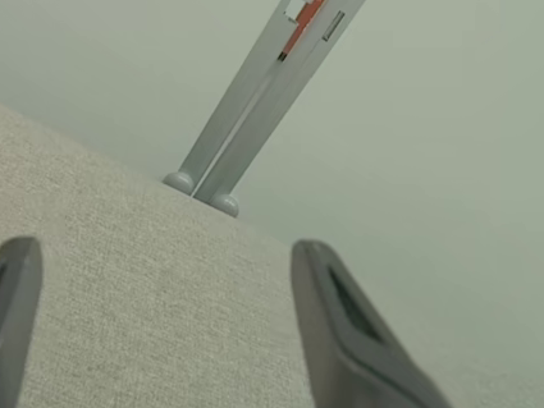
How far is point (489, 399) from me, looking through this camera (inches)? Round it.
about 19 inches
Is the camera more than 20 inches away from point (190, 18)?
yes
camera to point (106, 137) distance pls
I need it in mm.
about 766 millimetres
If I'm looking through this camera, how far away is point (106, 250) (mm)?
about 349 millimetres
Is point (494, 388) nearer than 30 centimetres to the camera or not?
no
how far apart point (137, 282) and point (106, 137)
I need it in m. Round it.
about 0.46 metres
